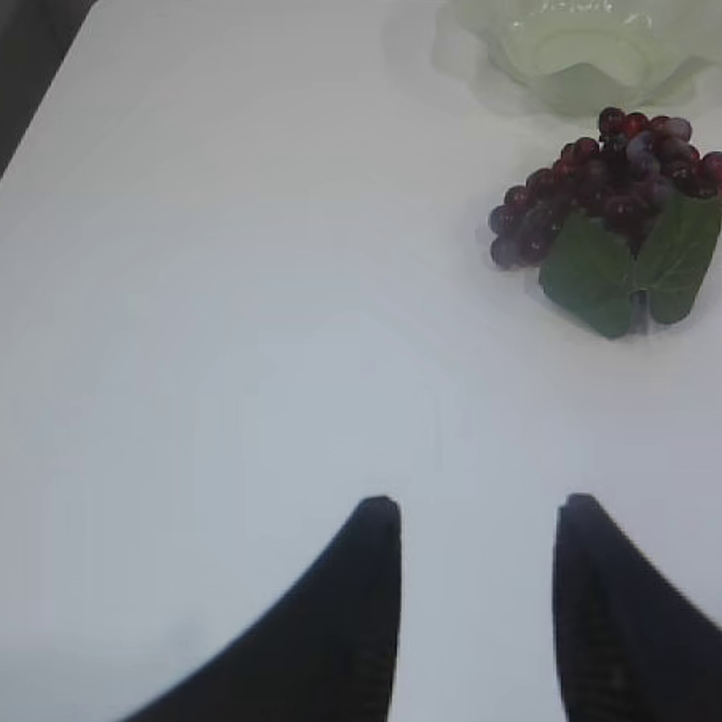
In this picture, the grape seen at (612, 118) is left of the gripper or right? From what I can see, right.
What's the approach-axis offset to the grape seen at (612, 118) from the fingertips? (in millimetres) 418 millimetres.
